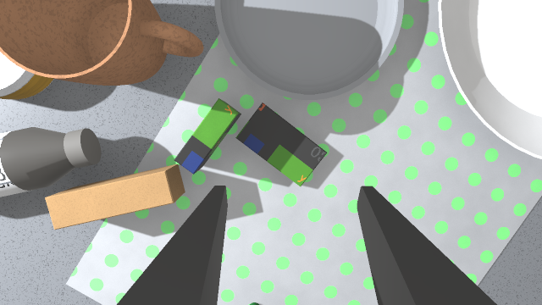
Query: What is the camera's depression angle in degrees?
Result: ~84°
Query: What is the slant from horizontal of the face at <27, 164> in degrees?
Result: ~26°
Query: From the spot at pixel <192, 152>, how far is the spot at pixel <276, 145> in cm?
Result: ~7.4 cm
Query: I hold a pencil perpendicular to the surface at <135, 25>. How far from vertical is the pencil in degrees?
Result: ~90°
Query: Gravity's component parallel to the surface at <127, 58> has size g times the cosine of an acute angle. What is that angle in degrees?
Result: ~1°
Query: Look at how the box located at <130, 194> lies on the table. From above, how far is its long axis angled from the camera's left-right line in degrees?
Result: ~12°
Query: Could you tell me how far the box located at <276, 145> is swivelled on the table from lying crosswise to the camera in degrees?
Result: ~37°
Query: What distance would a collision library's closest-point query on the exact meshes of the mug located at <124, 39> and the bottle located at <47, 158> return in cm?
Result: ~3.8 cm
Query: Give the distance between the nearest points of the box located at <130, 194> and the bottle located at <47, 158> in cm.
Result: ~0.8 cm
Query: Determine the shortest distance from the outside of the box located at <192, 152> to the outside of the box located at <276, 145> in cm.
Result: ~0.8 cm
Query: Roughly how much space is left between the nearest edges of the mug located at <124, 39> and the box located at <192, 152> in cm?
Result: ~3.4 cm
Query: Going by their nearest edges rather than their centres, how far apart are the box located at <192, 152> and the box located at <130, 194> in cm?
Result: ~1.1 cm
